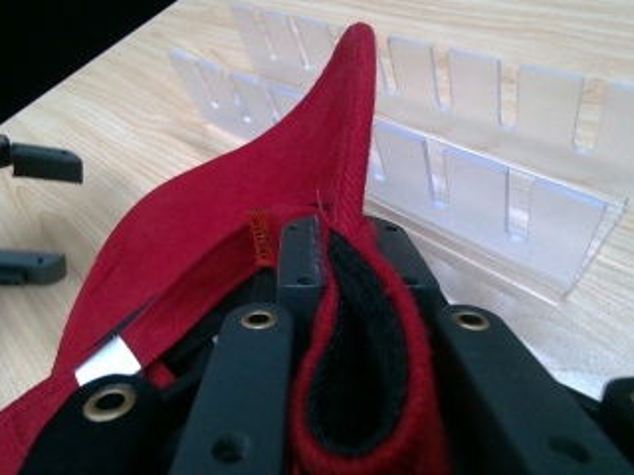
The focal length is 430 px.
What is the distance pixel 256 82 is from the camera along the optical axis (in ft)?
0.839

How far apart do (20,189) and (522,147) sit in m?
0.401

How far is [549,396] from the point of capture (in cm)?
5.7

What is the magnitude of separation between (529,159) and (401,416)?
22.6 centimetres

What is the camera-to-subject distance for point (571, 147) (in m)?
0.223

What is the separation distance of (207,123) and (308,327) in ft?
1.029

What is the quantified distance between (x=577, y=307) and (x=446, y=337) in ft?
0.539

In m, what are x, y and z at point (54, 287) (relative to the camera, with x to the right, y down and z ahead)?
(-0.181, 0.035, 0.285)

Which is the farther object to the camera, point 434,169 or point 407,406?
point 434,169

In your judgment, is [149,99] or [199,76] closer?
[199,76]

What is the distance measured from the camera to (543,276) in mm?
204

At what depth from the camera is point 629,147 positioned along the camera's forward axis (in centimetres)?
20.4

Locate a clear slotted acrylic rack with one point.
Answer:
(502, 167)

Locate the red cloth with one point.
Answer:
(212, 226)

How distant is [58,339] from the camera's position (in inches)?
10.18

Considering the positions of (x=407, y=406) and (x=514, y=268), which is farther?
(x=514, y=268)

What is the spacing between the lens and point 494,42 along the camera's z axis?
1.084ft

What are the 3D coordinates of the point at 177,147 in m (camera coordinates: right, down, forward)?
(-0.116, -0.074, 0.348)

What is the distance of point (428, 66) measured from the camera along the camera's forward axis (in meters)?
0.247
